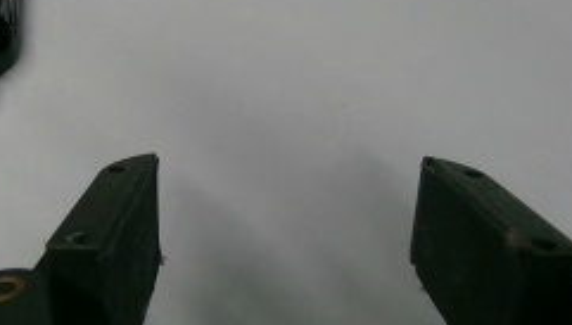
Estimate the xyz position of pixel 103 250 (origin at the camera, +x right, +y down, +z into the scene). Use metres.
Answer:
(-0.024, 0.011, 0.066)

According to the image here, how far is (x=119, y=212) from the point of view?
7.4 cm

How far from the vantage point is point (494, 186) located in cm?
8.8

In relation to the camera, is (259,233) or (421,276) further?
(259,233)

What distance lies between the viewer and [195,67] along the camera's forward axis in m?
0.145

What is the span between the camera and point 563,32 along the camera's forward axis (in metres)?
0.158

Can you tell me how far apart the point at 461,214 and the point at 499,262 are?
0.038 ft

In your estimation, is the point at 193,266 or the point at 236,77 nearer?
the point at 193,266

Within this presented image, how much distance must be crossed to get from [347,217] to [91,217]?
7.3 centimetres

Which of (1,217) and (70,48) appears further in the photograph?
(70,48)

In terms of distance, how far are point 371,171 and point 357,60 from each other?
34mm

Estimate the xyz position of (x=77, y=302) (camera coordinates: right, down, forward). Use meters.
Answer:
(-0.027, 0.018, 0.066)

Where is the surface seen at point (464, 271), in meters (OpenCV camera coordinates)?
(0.027, 0.017, 0.083)

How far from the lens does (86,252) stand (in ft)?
0.210

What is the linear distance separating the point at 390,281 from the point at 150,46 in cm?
9.1

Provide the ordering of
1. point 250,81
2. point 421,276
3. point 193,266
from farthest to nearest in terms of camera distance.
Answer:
point 250,81 > point 193,266 > point 421,276

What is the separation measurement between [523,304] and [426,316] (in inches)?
2.15

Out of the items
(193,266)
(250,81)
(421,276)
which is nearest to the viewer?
(421,276)

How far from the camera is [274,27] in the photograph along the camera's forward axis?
15.2cm

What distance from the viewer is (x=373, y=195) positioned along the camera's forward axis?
0.437 ft

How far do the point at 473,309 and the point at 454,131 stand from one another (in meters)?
0.071

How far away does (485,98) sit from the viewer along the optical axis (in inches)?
5.78

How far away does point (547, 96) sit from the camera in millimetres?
149
